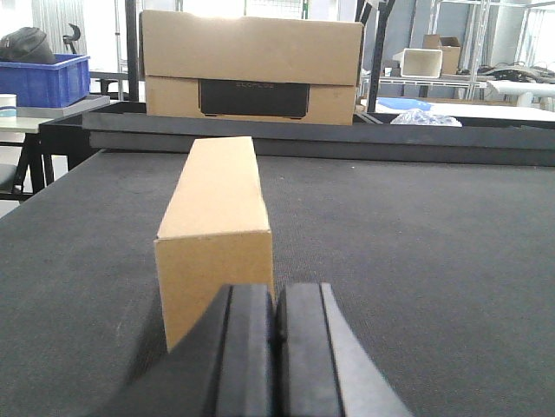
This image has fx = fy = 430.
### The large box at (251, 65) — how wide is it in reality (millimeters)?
Roughly 213 mm.

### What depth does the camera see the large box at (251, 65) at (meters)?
Roughly 0.938 m.

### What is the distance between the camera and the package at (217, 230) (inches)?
Roughly 7.8 in.

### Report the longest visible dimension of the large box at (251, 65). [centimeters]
Roughly 47.8 cm.

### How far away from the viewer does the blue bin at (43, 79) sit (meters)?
Roughly 1.520 m.

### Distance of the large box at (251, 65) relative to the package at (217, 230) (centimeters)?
Roughly 79.7 cm.

